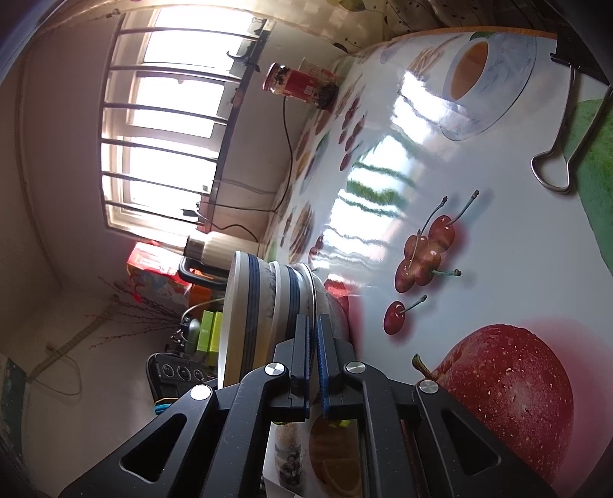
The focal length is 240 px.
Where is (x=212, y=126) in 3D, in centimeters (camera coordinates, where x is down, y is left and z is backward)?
(-45.7, 32.0, -66.7)

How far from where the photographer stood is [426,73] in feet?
0.393

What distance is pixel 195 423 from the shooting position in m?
0.045

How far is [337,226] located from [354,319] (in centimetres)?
10.1

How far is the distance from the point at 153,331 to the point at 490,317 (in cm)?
146.1

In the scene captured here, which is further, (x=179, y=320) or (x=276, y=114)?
(x=179, y=320)

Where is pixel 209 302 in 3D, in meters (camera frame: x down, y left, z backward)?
(0.159, 0.367, -0.831)

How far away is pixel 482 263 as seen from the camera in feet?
0.247

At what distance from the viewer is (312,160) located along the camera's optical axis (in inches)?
15.71

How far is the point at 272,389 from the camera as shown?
0.222ft

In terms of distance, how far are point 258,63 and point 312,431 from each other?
2.522 ft

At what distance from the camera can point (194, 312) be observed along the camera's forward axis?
32.89 inches

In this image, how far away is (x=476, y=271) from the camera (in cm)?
7.8

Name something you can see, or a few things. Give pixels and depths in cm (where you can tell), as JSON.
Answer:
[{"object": "binder clip", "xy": [559, 161]}, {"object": "kettle", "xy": [207, 249], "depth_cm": 64.1}]

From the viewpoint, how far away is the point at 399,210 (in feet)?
0.455

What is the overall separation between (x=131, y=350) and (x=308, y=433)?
1.397 meters

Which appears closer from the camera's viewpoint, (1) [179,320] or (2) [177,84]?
(2) [177,84]

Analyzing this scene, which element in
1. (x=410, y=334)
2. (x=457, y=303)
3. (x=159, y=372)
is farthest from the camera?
(x=159, y=372)
